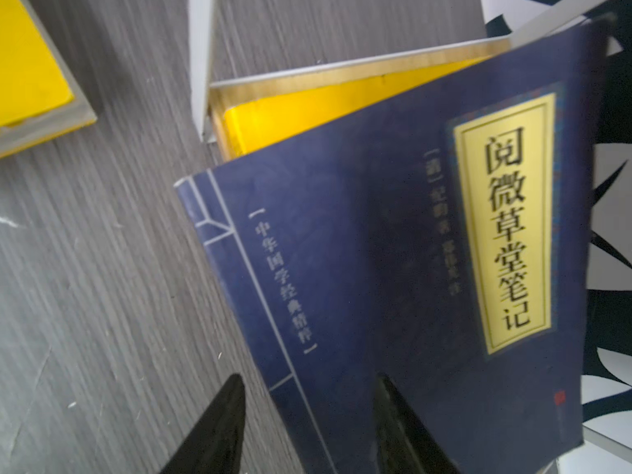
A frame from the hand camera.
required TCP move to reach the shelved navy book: right 3.1 centimeters, up 4.2 centimeters, forward 2.4 centimeters
